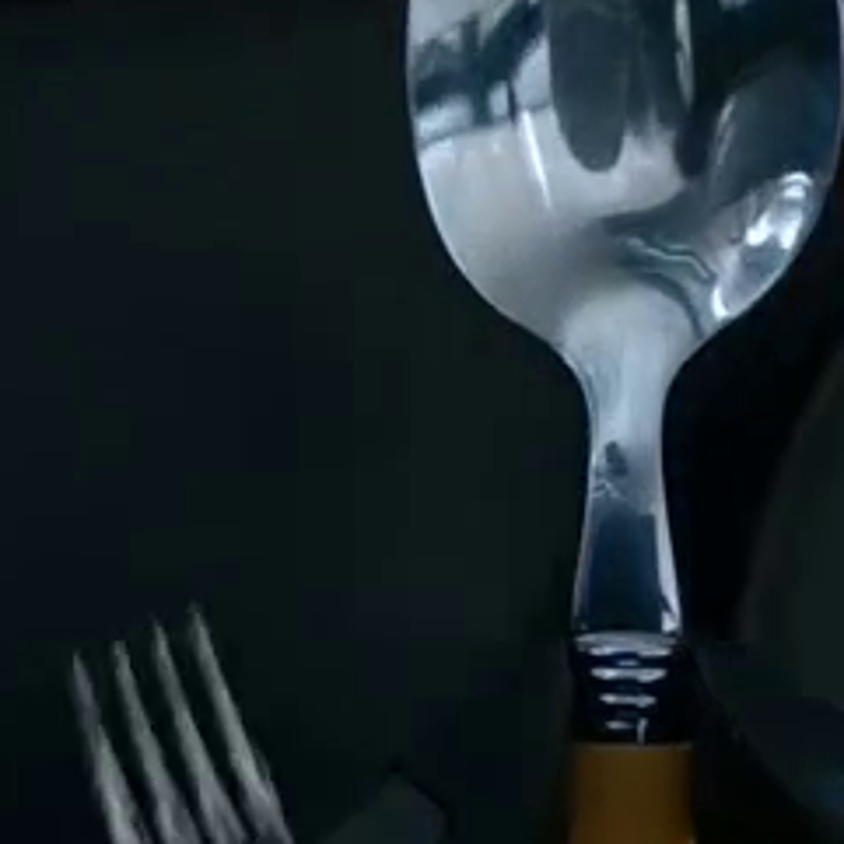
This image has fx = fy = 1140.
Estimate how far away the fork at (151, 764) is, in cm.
15.6
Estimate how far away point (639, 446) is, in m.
0.11
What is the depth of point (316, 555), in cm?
17.7
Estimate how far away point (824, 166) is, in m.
0.11
